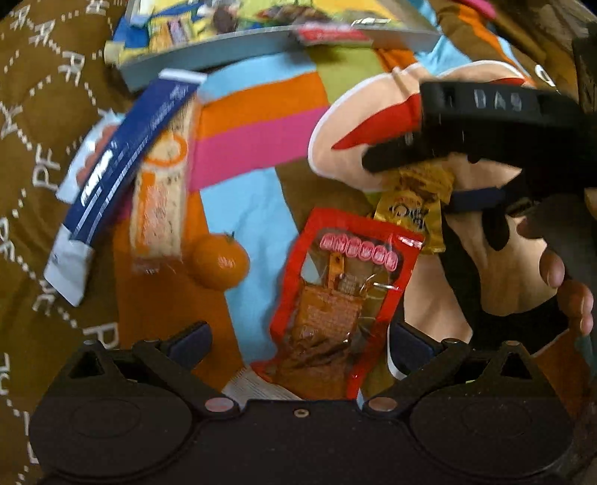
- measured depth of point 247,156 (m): 0.199
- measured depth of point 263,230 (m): 0.191
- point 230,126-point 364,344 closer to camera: point 364,344
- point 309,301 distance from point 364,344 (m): 0.038
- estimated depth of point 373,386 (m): 0.144
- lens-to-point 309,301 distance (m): 0.152
